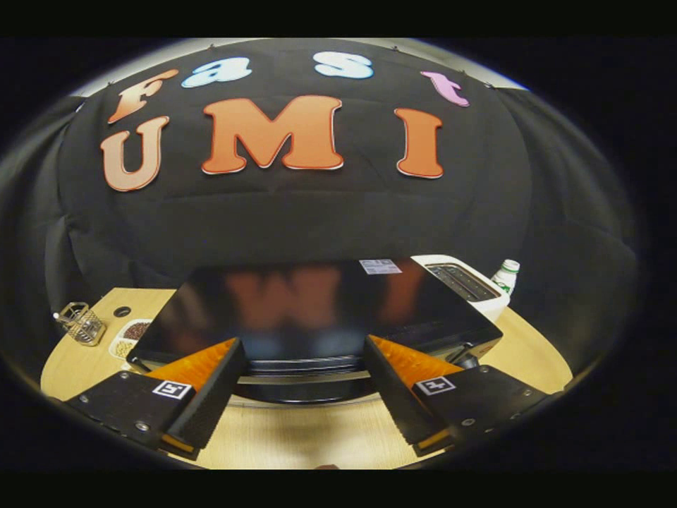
| distance camera to the spot at (452, 182) (meters) | 0.623 |
| depth gap the spot at (393, 137) vs the black toaster oven seen at (312, 318) (meters) | 0.340 |
| the white toaster seen at (466, 281) camera depth (meters) | 0.366 |
| lens-to-spot at (412, 105) distance (meters) | 0.502 |
